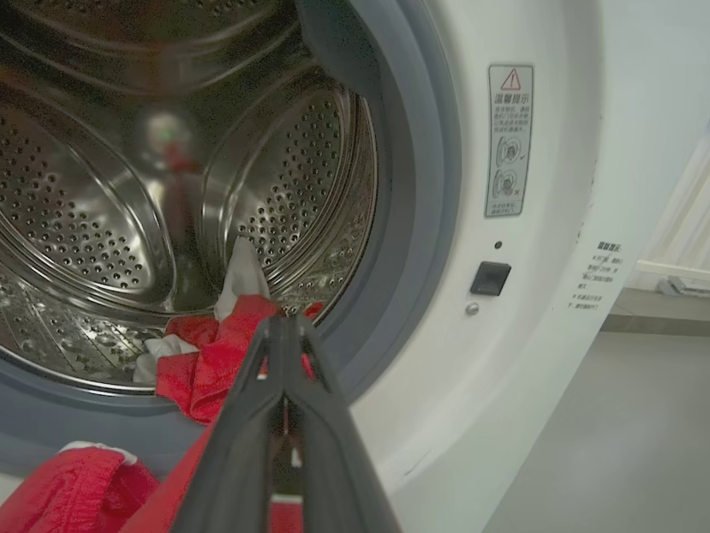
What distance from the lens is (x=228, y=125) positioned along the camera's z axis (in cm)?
48.5

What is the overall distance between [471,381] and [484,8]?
0.216 m

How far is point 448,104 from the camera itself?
0.216m

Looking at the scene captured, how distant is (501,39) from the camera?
0.672 feet

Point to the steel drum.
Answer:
[92, 170]

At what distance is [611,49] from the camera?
203mm

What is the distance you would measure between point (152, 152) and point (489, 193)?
1.314ft

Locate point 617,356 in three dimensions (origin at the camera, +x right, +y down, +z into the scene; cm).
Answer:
(82.8, 28.5, 141.8)

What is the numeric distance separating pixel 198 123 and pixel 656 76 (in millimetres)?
425

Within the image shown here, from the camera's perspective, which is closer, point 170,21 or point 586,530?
point 170,21

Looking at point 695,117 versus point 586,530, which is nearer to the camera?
point 695,117

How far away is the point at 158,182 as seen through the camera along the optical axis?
489 mm

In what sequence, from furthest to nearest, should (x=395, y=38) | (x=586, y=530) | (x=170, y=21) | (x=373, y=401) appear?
(x=586, y=530) > (x=170, y=21) > (x=373, y=401) > (x=395, y=38)

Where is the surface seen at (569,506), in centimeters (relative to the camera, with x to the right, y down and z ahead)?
(41.1, 46.0, 83.1)

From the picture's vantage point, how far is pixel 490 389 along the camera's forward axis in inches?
11.28

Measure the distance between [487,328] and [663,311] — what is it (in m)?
1.658

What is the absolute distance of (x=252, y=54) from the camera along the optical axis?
460 mm

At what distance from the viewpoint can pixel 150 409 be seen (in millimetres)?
275
